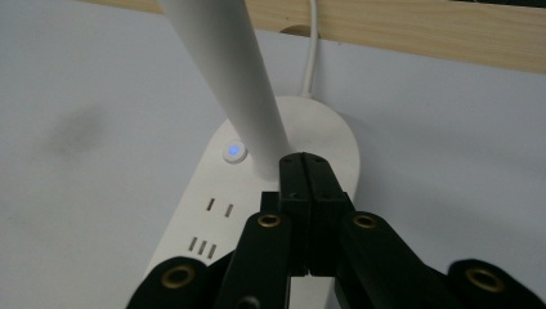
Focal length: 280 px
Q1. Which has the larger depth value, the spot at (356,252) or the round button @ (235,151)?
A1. the round button @ (235,151)

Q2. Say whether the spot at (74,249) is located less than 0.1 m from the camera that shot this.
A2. no

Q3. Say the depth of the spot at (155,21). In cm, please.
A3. ~31.0 cm

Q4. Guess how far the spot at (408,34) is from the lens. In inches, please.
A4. ~9.8 in

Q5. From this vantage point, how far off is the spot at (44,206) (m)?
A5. ~0.229 m

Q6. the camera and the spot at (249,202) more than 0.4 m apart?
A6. no

